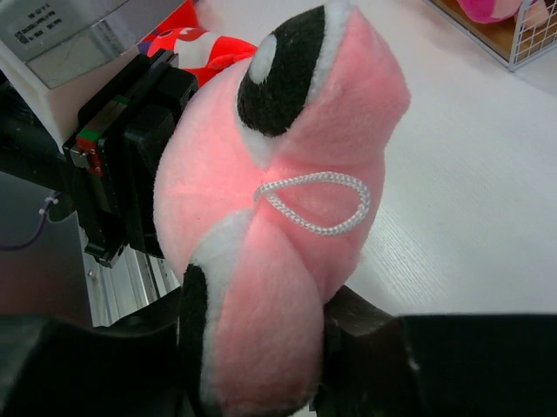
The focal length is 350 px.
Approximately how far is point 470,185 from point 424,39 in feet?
0.685

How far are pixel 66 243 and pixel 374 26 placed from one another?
56.2 cm

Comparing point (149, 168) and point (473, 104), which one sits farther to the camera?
point (473, 104)

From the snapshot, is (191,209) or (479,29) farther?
(479,29)

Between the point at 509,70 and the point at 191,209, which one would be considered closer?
the point at 191,209

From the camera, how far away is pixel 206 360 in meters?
0.065

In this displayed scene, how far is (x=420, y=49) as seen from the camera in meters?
0.415

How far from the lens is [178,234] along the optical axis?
90mm

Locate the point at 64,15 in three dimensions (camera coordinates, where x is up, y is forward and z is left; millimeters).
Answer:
(53, 91, 58)

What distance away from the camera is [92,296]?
470mm

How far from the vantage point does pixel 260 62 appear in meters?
0.076

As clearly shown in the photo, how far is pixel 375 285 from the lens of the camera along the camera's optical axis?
0.325 meters

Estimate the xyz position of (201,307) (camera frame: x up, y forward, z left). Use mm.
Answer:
(-19, 68, 16)

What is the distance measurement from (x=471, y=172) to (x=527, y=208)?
58 mm

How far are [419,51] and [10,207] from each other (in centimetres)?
75.6

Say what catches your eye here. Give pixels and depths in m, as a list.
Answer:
- toy (287, 200): 0.080 m

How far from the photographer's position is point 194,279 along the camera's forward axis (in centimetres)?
7.2

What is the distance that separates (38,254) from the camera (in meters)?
0.560
